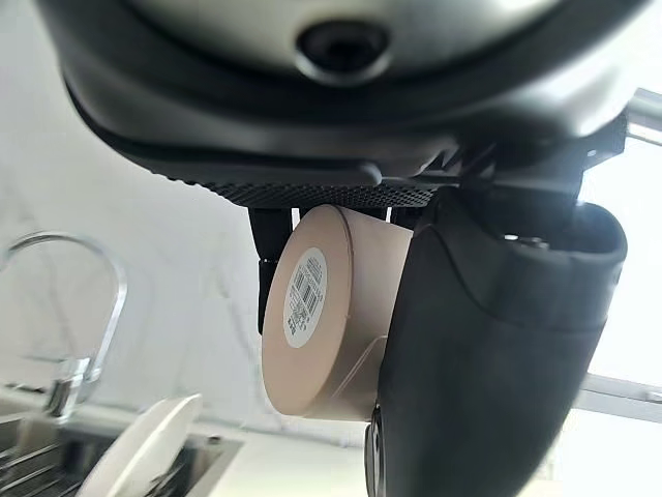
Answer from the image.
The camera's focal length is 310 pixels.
For the surface at (262, 421) versus the surface at (395, 384), the deeper object is the surface at (262, 421).
In this image, the depth of the surface at (193, 39) is roughly 4 centimeters.
The Euclidean distance from the surface at (481, 308) to the surface at (262, 421) measures 64 centimeters.
The surface at (193, 39) lies at a distance from the surface at (395, 384) of about 8 centimeters.
The depth of the surface at (481, 308) is 6 centimeters.
